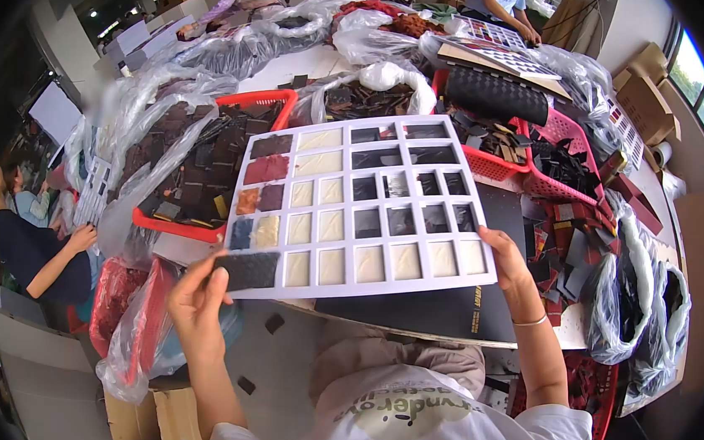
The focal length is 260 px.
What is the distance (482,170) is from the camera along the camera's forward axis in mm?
589

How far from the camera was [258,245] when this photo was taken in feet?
1.233

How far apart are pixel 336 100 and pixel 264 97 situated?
0.665 ft

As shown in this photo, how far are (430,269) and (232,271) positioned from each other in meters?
0.247

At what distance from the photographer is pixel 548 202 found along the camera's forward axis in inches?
21.33

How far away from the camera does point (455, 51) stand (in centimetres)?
66.0

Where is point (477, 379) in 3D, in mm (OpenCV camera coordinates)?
(305, 379, 474)

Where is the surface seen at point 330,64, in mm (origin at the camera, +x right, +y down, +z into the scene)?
(-84, -644, 916)

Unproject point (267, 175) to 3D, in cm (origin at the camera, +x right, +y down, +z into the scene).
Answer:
(-15.1, -8.1, 44.2)

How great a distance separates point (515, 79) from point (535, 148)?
247 millimetres

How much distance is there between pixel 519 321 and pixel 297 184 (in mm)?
437

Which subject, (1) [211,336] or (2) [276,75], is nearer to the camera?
(1) [211,336]

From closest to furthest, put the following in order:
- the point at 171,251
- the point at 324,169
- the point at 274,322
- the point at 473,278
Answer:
the point at 473,278
the point at 324,169
the point at 171,251
the point at 274,322

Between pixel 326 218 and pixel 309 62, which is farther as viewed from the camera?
pixel 309 62

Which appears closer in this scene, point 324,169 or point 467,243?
point 467,243

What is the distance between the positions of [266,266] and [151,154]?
1.817 feet

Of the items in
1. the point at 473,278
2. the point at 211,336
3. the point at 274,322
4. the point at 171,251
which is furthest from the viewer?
the point at 274,322

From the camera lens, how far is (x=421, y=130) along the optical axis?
0.478 meters

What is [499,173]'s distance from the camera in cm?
57.0

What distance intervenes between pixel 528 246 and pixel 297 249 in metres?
0.488

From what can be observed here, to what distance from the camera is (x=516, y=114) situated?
56.3 centimetres

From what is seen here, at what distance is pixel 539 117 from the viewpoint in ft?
1.724

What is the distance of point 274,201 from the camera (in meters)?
0.411
